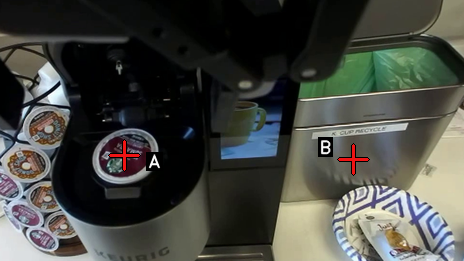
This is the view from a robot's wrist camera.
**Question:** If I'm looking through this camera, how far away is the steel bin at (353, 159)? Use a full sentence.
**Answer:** The z-distance from the camera to the steel bin at (353, 159) is 19.7 inches.

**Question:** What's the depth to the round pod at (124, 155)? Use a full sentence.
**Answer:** The round pod at (124, 155) sits 10.4 inches from the camera.

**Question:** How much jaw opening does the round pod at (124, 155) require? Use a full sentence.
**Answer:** A grasp on the round pod at (124, 155) requires a jaw opening of about 2.0 inches.

